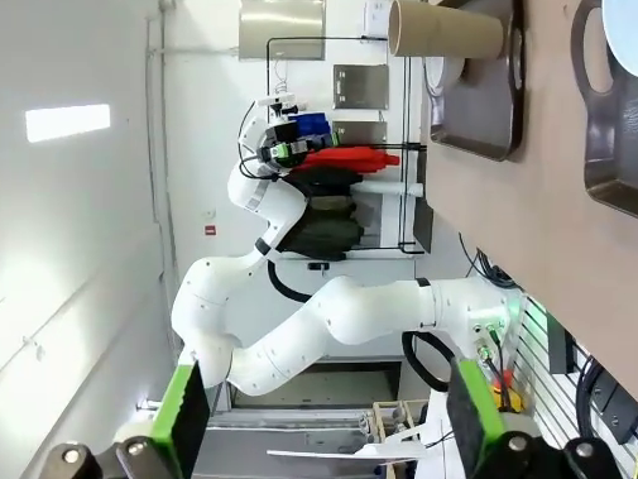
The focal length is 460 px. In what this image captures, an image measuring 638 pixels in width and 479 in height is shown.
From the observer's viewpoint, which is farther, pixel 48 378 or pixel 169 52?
pixel 169 52

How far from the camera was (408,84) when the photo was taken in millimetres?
4296

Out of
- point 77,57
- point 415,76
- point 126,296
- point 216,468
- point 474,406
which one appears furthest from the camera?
point 415,76

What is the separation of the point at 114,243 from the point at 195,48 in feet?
7.039

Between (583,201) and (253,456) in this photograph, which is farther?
(253,456)

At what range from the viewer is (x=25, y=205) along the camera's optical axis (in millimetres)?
2240

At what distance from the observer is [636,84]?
0.312 m

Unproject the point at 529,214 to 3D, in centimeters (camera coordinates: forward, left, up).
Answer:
(55.0, -27.3, 3.3)

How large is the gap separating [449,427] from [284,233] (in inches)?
26.31

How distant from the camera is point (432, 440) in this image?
1197mm

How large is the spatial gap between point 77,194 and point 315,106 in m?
2.462

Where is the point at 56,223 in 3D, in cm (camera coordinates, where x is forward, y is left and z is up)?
(260.1, 168.0, 10.5)

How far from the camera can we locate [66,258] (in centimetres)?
272.6

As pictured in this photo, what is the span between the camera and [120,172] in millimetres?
3634

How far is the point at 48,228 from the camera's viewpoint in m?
2.500

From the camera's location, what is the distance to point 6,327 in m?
2.006

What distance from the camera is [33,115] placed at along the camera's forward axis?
7.409 ft

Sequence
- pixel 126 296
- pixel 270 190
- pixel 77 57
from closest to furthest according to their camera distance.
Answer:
pixel 270 190, pixel 77 57, pixel 126 296

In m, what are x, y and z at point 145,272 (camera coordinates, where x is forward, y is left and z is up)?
(4.250, 1.687, -0.320)

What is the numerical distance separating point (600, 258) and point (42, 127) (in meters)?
2.864

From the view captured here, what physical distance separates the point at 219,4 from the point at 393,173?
98.36 inches

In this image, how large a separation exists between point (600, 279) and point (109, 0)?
151.05 inches

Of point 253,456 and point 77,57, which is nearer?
point 77,57
